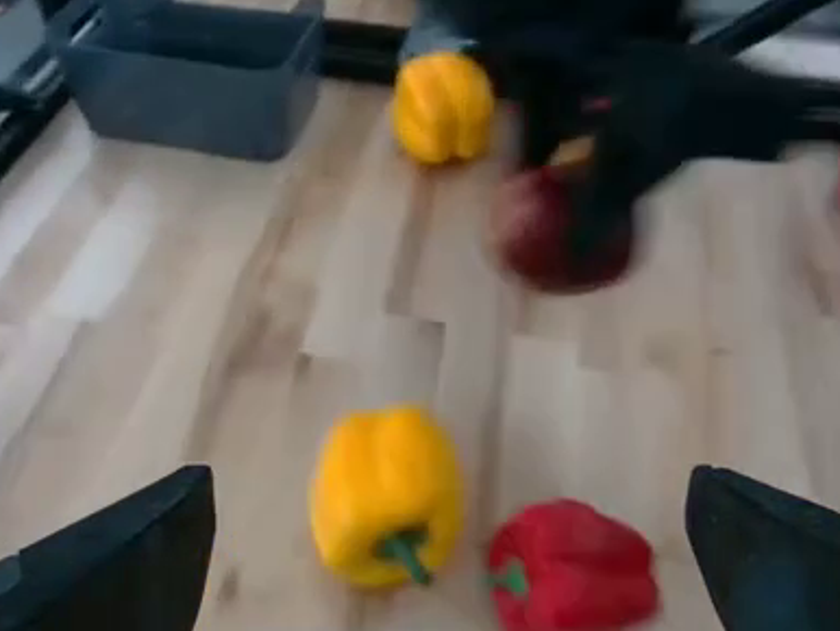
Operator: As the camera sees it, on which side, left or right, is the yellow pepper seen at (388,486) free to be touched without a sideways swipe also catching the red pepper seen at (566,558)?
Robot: left
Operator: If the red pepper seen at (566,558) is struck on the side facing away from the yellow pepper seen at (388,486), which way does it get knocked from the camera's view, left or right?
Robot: left
